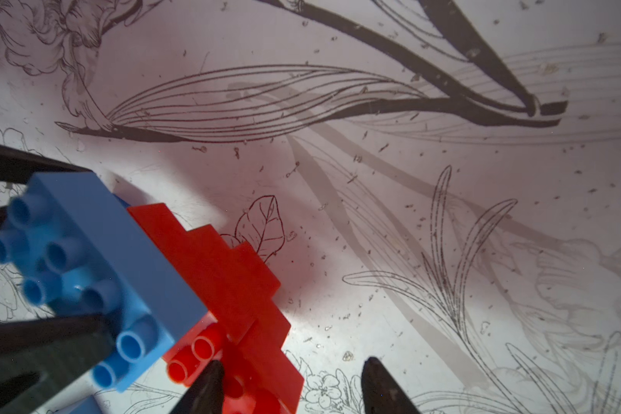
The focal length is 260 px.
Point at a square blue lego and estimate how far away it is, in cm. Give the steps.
Pixel: (90, 263)
Opposite edges: (25, 192), (161, 356)
Size in pixels = √((161 − 25)² + (356 − 192)²) = 213 px
Physical size ≈ 5.9 cm
Distance = focal length × physical size ÷ size in pixels = 260 × 5.9 ÷ 213 = 7.2 cm
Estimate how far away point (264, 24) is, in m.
0.130
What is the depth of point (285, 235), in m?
0.144
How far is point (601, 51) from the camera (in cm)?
10.1
